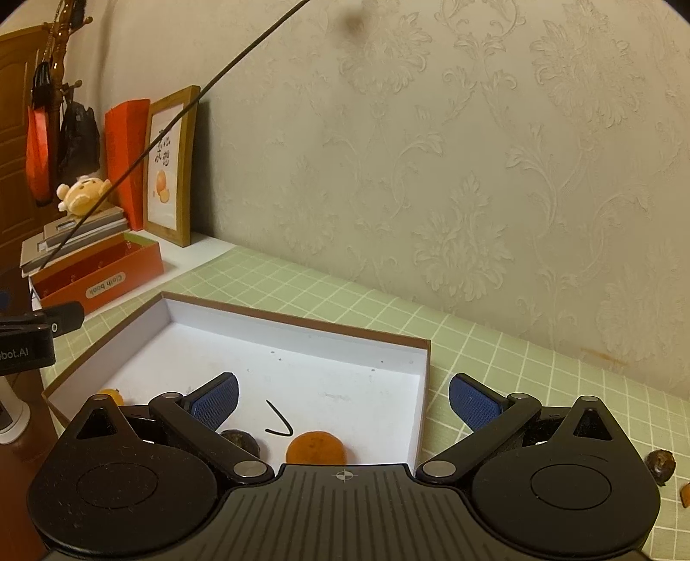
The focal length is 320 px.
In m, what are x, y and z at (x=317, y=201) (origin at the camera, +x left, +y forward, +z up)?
(0.044, 0.495, 0.153)

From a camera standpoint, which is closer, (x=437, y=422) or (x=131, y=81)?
(x=437, y=422)

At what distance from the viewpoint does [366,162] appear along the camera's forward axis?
16.56 inches

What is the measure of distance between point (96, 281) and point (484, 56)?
2.025 ft

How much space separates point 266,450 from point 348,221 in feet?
1.141

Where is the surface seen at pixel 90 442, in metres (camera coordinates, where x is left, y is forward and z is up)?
(0.060, 0.052, -0.034)

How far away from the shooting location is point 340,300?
1.430 ft

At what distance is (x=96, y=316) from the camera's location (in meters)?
0.381

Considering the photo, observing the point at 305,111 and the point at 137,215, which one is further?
the point at 137,215

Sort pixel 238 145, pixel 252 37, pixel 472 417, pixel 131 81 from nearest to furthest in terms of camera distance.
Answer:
1. pixel 472 417
2. pixel 252 37
3. pixel 238 145
4. pixel 131 81

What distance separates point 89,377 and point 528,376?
47.8 cm

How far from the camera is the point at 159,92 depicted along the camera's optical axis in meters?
0.624

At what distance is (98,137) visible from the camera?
0.867m

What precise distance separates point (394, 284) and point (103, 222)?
2.555 ft

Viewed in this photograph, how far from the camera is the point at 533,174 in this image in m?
0.304

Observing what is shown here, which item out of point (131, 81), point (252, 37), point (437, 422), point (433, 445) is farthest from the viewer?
point (131, 81)

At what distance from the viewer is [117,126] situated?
62.2cm

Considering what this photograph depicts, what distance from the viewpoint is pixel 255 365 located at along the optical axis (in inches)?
12.69

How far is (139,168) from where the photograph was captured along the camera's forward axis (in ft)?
2.219

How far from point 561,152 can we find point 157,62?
0.943m

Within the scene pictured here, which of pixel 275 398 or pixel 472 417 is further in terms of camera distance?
pixel 275 398

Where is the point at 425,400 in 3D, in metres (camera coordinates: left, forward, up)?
(-0.061, 0.233, -0.078)

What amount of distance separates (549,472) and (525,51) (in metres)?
0.401
